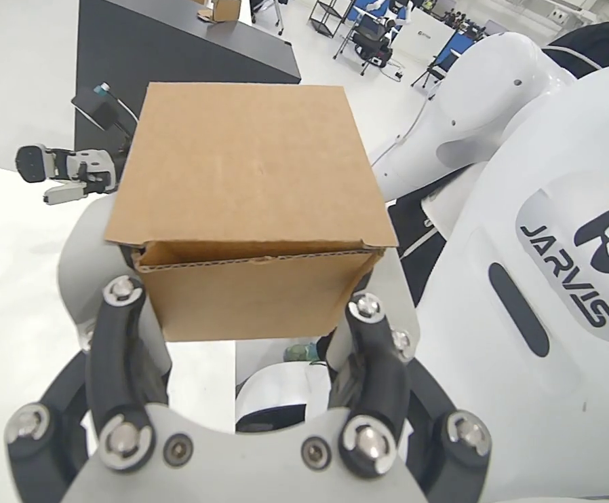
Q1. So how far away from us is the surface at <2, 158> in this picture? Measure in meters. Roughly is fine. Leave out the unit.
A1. 1.3

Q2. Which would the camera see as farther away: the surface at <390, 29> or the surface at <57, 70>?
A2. surface at <390, 29>

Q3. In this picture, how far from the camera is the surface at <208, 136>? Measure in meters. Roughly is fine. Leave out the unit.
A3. 0.1

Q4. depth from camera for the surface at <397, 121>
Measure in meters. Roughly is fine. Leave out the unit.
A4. 4.4

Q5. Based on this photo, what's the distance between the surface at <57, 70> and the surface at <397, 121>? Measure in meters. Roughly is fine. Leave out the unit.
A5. 3.9

